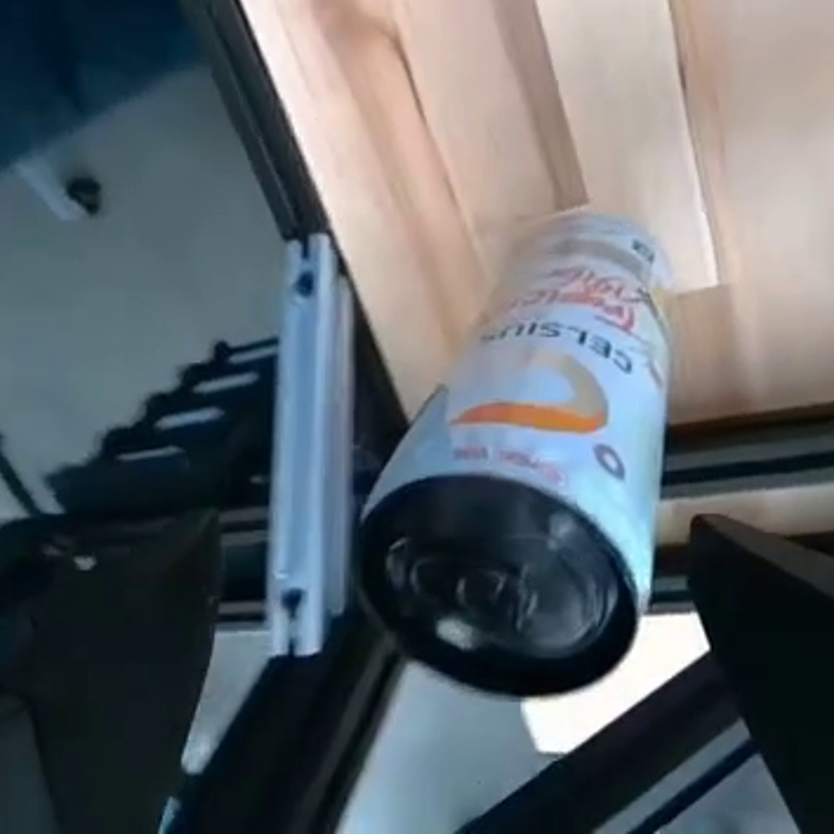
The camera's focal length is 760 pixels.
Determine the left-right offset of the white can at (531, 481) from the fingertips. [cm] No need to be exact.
It comes to 1 centimetre to the right.
